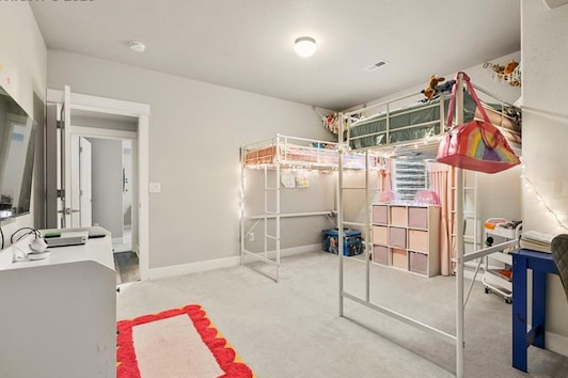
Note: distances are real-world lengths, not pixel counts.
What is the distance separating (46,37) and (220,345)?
3.38 meters

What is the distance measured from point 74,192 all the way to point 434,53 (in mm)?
5271

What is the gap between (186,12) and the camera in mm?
2528

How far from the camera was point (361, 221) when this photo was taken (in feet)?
16.5

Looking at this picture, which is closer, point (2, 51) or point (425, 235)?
point (2, 51)

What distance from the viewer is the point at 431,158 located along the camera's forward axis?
130 inches

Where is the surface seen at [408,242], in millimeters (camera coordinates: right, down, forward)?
(1724, 744, 3767)

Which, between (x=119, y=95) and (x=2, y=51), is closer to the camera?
(x=2, y=51)

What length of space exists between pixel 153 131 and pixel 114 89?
2.02 ft

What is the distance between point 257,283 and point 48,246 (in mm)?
2227

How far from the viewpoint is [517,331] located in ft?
5.46

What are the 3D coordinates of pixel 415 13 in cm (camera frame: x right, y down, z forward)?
(115, -152, 239)

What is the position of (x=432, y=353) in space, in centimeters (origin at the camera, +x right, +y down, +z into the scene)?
(103, 114, 187)

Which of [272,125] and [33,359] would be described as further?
[272,125]

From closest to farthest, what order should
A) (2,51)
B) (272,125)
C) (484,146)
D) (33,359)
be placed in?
(33,359), (484,146), (2,51), (272,125)

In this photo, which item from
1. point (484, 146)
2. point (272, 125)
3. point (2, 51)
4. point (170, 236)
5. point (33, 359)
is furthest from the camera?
point (272, 125)

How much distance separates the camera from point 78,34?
2969mm

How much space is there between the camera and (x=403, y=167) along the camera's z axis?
4.48 meters

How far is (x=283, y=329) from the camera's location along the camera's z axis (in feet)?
7.59

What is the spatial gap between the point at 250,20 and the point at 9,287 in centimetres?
250

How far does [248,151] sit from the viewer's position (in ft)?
14.4

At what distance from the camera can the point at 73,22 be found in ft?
9.09

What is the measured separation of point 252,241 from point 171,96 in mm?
2368
